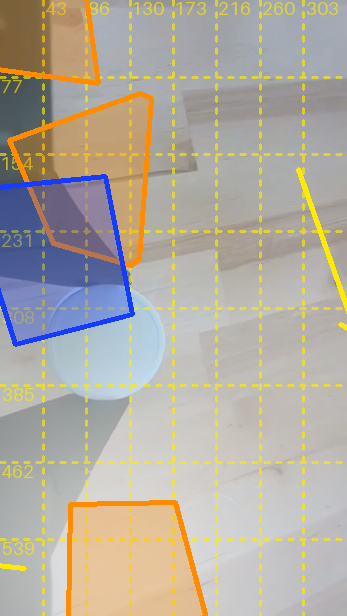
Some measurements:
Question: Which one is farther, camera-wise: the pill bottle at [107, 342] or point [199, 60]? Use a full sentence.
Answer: Checking the pill bottle at [107, 342] against point [199, 60], the farther from the camera turns out to be point [199, 60].

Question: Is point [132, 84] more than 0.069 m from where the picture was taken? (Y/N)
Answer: Y.

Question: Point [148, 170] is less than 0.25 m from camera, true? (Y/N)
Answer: Y.

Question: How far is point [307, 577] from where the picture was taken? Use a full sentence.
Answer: In this image, the depth of point [307, 577] is roughly 0.191 m.

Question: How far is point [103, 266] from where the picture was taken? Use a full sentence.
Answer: Looking through the camera, point [103, 266] is about 0.083 m away.

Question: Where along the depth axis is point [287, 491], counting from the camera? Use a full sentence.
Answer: Point [287, 491] lies at roughly 0.187 m from the camera.

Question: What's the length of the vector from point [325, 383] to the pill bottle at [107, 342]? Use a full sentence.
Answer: The distance separating point [325, 383] and the pill bottle at [107, 342] is roughly 0.156 m.

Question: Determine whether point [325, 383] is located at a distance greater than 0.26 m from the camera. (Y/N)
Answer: N.

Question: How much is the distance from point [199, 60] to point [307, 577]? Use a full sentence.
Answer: Point [199, 60] and point [307, 577] sit about 0.313 m from each other.

